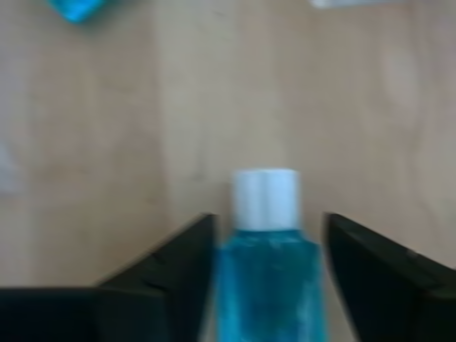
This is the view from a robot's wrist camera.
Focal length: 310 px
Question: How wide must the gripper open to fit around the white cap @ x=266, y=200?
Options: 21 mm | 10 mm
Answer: 21 mm

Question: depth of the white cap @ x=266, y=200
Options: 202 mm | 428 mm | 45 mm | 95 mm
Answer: 95 mm

